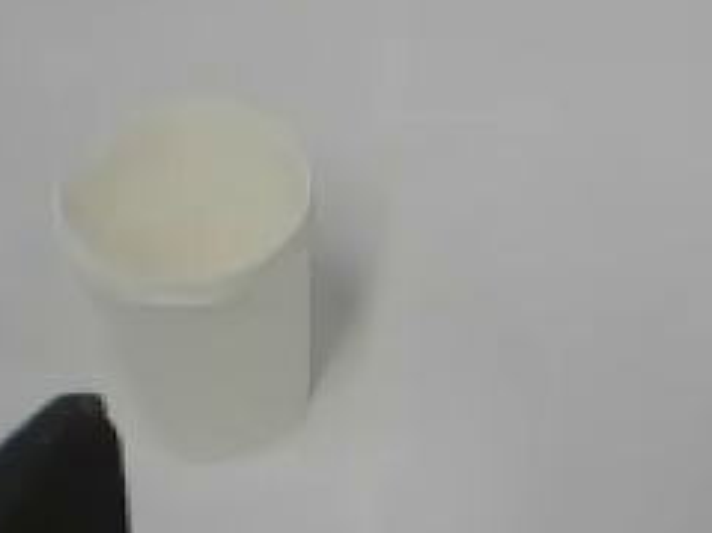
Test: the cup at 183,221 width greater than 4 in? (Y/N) N
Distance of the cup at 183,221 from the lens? around 45 cm
